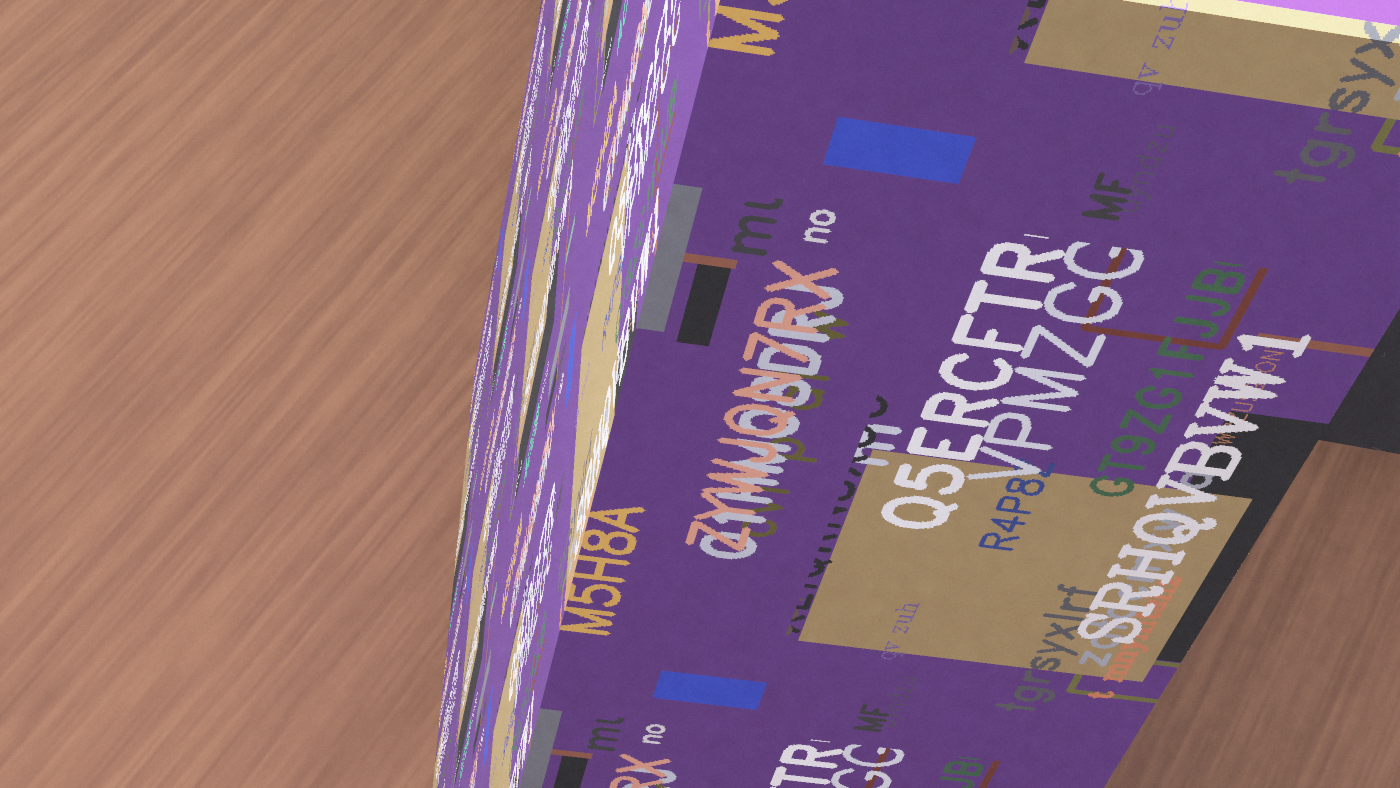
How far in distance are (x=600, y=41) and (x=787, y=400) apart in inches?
3.32

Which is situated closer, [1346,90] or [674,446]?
[1346,90]

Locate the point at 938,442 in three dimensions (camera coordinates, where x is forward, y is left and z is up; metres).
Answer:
(0.202, -0.019, -0.004)

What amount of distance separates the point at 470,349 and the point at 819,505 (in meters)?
0.304

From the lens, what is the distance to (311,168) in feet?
1.735

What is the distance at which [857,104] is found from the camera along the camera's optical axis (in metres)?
0.172

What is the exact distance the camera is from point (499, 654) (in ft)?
1.000

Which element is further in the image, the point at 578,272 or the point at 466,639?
the point at 466,639

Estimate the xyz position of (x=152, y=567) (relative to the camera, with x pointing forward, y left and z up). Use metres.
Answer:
(0.461, 0.101, -0.032)

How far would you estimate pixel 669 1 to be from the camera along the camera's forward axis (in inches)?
7.85

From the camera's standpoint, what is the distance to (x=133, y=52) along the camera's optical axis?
54.0cm

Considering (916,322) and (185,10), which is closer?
(916,322)

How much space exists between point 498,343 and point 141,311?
11.4 cm

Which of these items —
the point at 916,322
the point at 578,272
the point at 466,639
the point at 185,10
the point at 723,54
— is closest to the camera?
the point at 723,54

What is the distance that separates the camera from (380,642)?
0.459m

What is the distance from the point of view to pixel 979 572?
216mm

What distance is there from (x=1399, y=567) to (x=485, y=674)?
25.5cm

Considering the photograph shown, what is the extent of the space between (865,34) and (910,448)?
0.149 feet

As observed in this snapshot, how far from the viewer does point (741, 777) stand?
0.243 metres

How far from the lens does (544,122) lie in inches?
14.27

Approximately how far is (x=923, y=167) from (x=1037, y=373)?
2.5 centimetres

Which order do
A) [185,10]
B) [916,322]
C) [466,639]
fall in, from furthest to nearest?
[185,10], [466,639], [916,322]

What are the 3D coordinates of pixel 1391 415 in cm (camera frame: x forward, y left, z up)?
(52.5, -14.6, -0.5)
